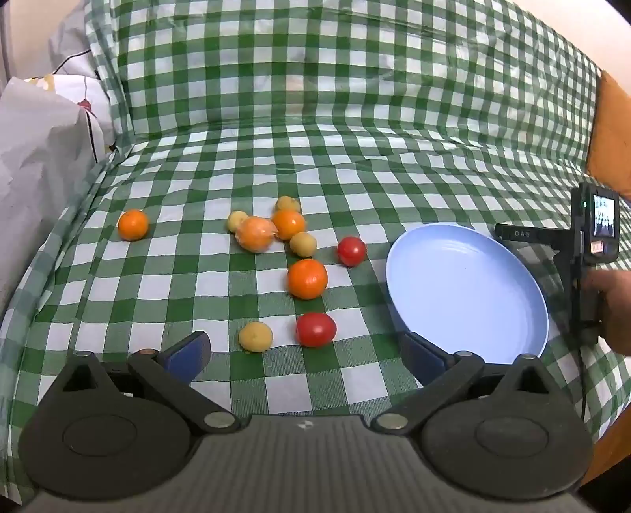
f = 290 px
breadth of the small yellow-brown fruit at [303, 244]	0.03 m
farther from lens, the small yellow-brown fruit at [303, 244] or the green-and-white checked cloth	The green-and-white checked cloth
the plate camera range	0.30 m
